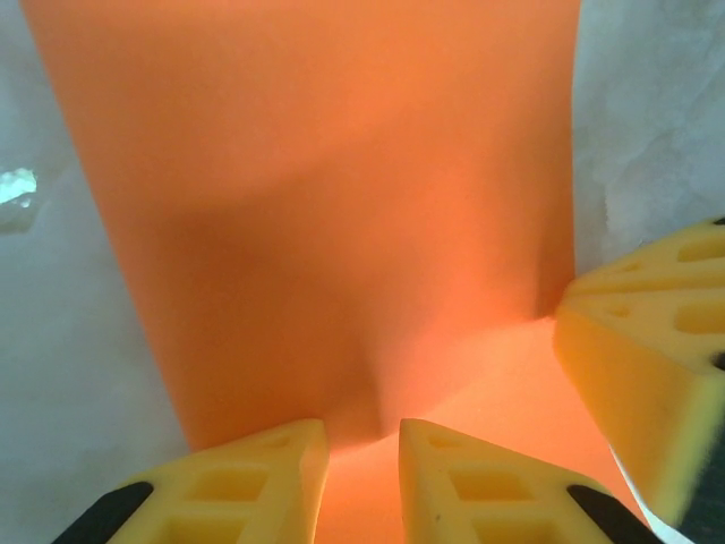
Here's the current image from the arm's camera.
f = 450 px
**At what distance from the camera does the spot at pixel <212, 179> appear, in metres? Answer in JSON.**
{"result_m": 0.069}

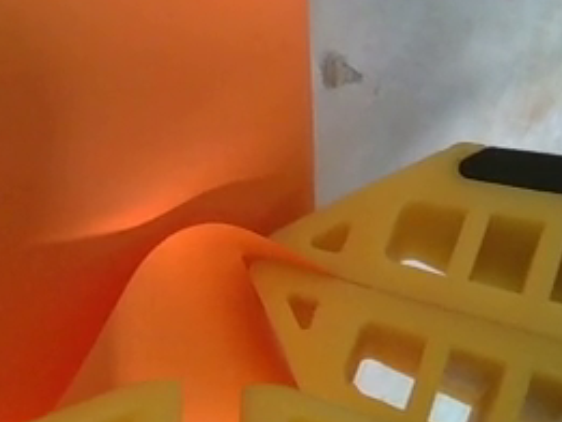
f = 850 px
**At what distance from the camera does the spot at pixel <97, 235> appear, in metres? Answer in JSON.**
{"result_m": 0.112}

